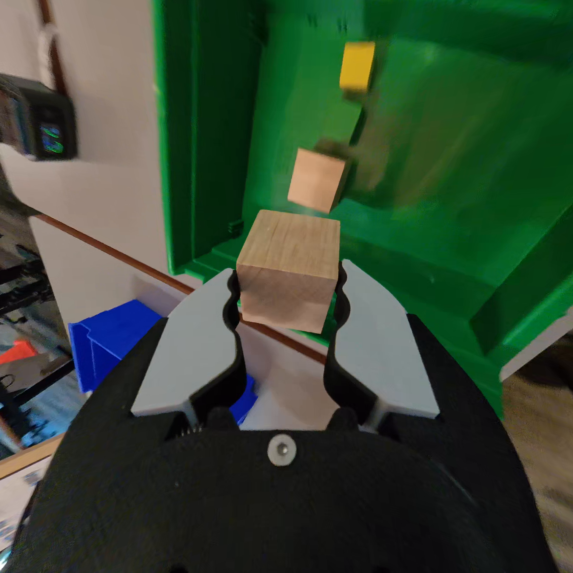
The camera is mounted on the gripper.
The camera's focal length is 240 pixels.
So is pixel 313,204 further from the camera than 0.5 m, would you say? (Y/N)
N

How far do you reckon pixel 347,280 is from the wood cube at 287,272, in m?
0.028 m

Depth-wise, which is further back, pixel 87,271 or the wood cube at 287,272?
Pixel 87,271

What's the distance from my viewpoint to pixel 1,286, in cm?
221.4 cm

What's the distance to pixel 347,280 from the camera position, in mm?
110 mm

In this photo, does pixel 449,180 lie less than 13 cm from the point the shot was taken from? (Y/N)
N

